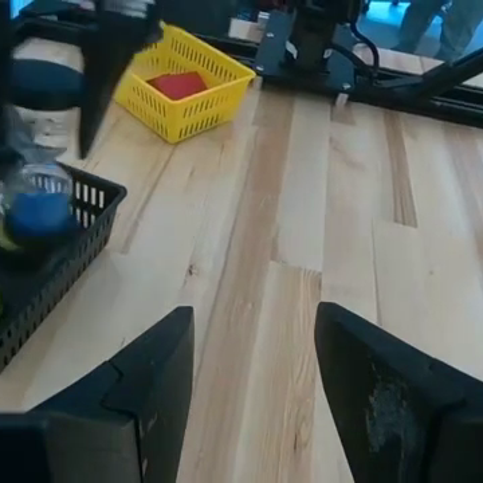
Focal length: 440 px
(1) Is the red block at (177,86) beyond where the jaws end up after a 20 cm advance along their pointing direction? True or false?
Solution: True.
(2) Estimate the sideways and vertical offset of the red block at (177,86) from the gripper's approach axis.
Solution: Left: 5.9 cm and up: 5.7 cm.
